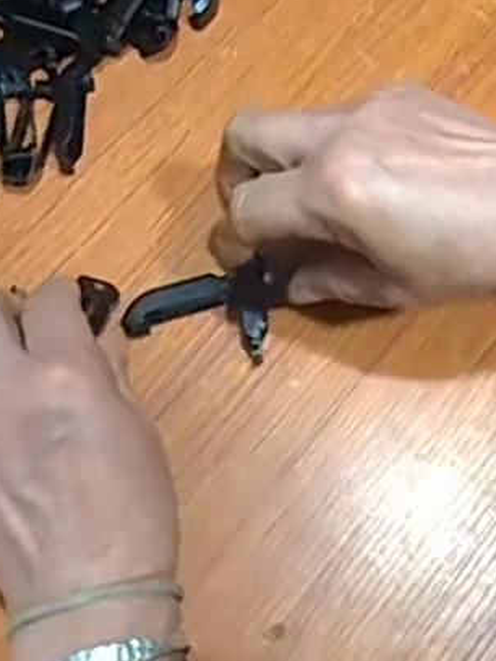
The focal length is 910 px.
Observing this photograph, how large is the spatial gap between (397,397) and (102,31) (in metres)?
0.231

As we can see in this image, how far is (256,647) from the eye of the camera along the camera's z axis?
36.0cm

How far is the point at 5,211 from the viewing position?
0.434m

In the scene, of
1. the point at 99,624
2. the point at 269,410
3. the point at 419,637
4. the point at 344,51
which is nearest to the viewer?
the point at 99,624

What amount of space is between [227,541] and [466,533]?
0.323 ft

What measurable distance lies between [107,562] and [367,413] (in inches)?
5.22

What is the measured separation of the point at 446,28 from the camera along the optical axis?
0.452 metres

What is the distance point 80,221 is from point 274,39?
0.444ft

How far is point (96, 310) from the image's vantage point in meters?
0.404

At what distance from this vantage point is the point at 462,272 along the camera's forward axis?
0.314m

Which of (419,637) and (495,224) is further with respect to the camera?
(419,637)

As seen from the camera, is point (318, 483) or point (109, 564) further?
point (318, 483)

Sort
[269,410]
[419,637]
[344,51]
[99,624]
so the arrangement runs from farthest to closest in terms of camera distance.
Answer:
[344,51] > [269,410] > [419,637] > [99,624]

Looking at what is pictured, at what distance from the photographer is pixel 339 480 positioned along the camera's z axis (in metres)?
0.381

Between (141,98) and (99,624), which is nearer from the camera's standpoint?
(99,624)

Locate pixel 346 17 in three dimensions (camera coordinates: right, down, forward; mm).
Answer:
(50, -159, 460)

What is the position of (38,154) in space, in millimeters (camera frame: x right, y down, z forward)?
(-97, -82, 437)

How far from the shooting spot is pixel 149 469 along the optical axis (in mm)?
327

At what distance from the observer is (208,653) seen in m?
0.359

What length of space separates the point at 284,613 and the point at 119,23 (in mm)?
284

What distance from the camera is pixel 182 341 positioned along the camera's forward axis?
1.340ft

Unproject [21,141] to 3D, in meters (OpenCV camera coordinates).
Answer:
(-0.106, -0.089, 0.441)

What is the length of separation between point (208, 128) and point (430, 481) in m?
0.200
